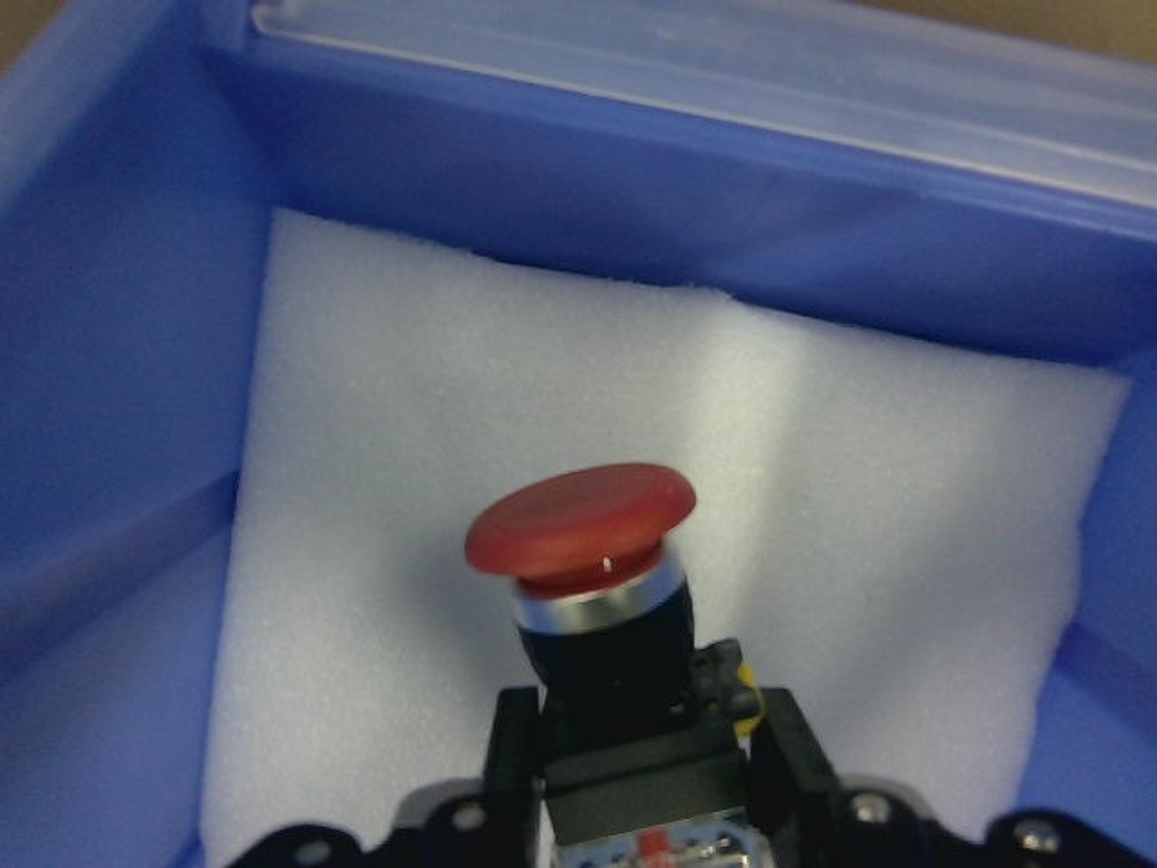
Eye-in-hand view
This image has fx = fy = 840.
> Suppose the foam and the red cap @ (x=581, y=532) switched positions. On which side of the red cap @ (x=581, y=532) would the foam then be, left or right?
left
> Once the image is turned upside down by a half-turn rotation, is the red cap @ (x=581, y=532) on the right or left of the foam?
right
